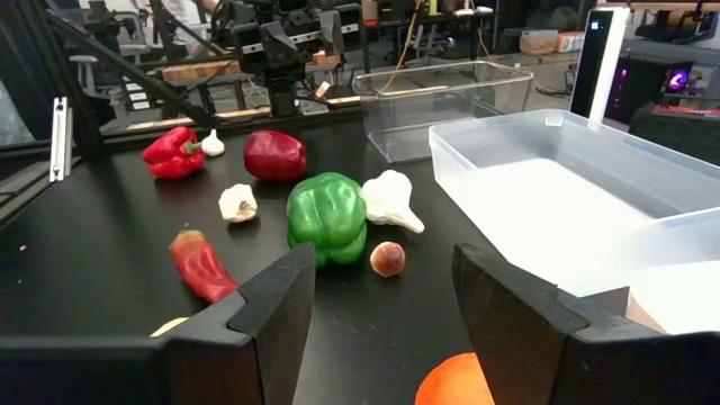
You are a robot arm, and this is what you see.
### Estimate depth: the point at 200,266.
~294 mm

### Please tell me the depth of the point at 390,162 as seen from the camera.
~522 mm

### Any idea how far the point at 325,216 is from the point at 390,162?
~239 mm

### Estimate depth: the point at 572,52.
~5042 mm

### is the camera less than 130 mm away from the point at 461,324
no

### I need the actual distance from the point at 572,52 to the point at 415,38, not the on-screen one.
~2199 mm

